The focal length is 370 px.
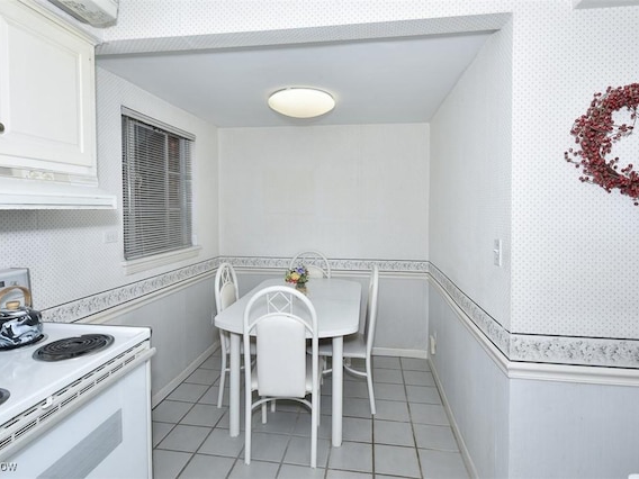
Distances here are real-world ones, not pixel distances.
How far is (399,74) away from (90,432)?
2356 millimetres

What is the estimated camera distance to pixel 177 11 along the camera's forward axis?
66.0 inches

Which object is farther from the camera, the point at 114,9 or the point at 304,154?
the point at 304,154

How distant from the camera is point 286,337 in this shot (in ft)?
6.31

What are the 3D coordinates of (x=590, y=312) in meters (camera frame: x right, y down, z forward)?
(1.05, 0.28, 1.46)

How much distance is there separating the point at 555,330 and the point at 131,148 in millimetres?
2703

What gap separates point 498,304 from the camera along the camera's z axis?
163cm

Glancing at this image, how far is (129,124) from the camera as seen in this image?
102 inches

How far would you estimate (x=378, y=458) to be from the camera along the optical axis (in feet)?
6.98

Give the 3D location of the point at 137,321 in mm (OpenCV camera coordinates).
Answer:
(-1234, 554, 2514)

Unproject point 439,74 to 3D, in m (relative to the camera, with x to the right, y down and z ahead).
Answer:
(0.74, -1.02, 2.31)

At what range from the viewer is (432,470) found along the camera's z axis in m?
2.03

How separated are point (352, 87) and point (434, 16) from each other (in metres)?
1.06

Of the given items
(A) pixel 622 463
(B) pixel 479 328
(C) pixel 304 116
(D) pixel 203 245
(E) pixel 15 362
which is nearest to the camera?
(E) pixel 15 362

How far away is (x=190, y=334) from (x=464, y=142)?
104 inches

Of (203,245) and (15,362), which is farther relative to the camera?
(203,245)

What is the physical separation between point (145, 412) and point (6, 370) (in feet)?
1.87

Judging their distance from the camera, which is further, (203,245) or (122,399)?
(203,245)

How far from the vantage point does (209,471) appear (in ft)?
6.54

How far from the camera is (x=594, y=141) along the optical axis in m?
1.41

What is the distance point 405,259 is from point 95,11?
2955 millimetres

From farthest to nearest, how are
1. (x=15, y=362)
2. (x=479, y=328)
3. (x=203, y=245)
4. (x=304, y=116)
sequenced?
1. (x=203, y=245)
2. (x=304, y=116)
3. (x=479, y=328)
4. (x=15, y=362)

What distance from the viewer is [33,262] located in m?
1.75
